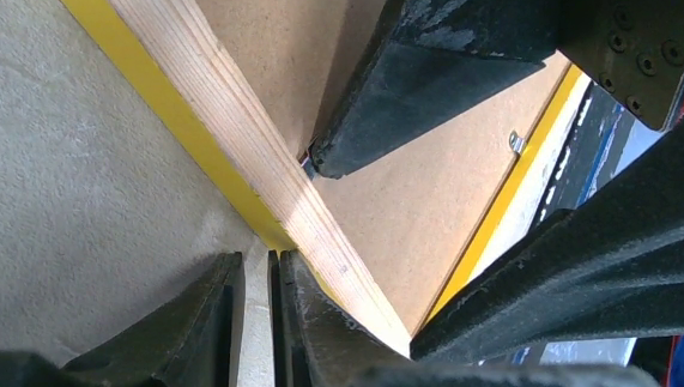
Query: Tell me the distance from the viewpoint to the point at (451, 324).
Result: 11.0cm
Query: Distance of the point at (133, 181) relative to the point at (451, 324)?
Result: 7.8cm
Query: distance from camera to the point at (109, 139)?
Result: 11.1cm
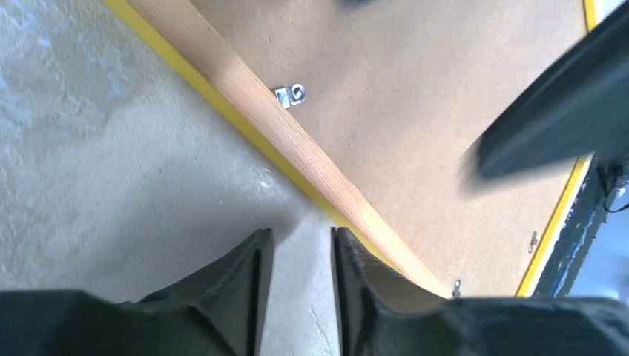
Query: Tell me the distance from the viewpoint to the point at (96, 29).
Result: 10.2cm
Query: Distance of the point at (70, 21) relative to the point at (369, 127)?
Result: 12.9cm
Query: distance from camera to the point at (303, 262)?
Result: 16.8cm
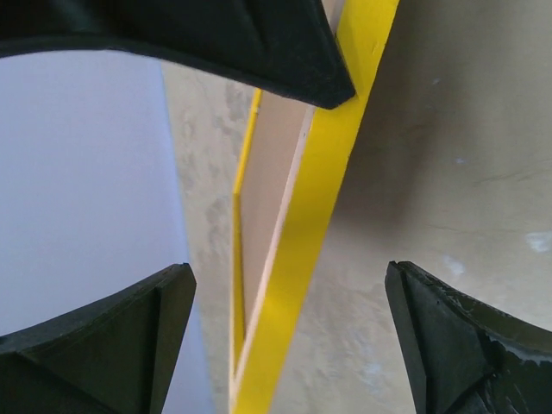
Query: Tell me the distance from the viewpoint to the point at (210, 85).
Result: 55.7cm
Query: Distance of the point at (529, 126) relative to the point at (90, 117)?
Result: 60.0cm
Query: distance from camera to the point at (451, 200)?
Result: 29.7cm
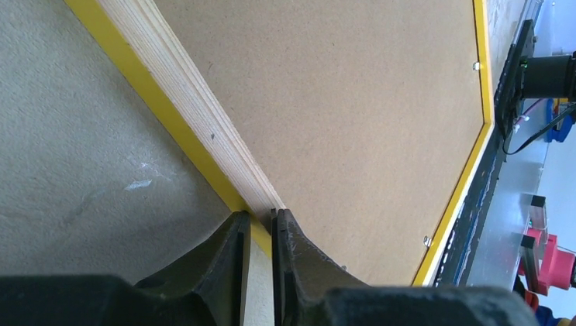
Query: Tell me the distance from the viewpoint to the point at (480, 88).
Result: 38.7cm
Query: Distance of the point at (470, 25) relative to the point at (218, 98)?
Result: 31.2cm
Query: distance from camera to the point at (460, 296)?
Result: 3.2cm
